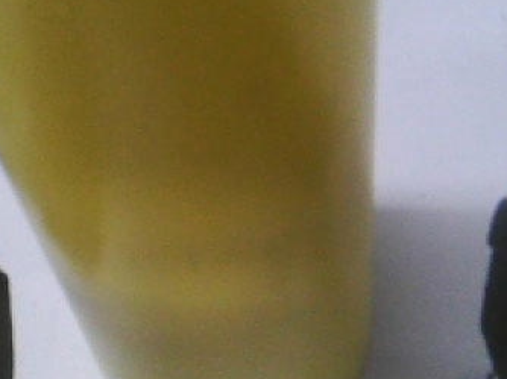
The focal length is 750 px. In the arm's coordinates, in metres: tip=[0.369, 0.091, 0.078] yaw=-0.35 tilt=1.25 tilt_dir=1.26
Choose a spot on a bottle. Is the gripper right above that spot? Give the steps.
Bottle: at (155, 88)
Where the gripper would land: (245, 290)
Offset right in the image ≈ -0.005 m
Offset up in the image ≈ -0.003 m
Image right, in the arm's axes = (cos(yaw), sin(yaw)) = (cos(-0.35), sin(-0.35)) = (0.939, -0.343)
Image up, in the arm's axes = (-sin(yaw), cos(yaw)) = (0.343, 0.939)
Move = offset right · image right + offset up · image up = -0.005 · (0.939, -0.343) + (-0.003) · (0.343, 0.939) = (-0.006, -0.001) m
Goal = tip + move = (0.369, 0.091) + (-0.006, -0.001) = (0.363, 0.090) m
Distance to move = √((-0.006)² + (-0.001)²) = 0.006 m
Lined up (within 0.02 m)? 0.006 < 0.02, so yes
